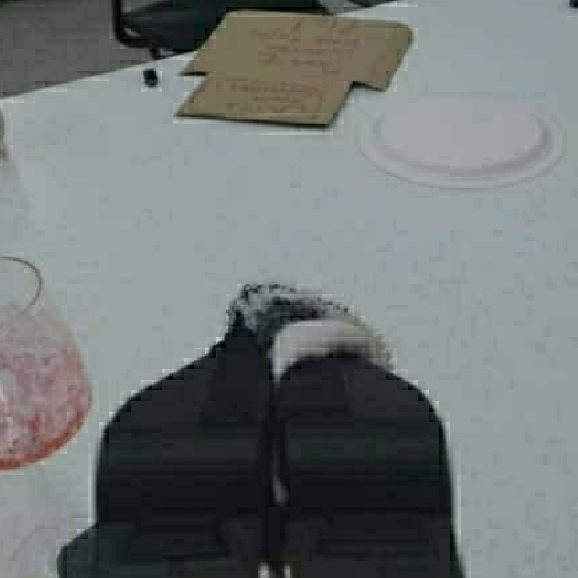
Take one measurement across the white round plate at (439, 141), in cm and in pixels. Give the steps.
Physical size: about 20.8 cm
Endpoints: (358, 141), (562, 141)
Size in the image = 562 - 358 = 204 px
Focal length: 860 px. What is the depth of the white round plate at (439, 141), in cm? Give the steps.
Distance from the camera = focal length * physical size / size in the image = 860 * 20.8 / 204 = 87.7 cm
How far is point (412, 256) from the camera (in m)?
0.732
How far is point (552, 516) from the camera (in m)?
0.517
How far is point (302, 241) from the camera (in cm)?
75.7
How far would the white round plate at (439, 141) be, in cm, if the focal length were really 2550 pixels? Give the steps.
Distance from the camera = focal length * physical size / size in the image = 2550 * 20.8 / 204 = 260.0 cm
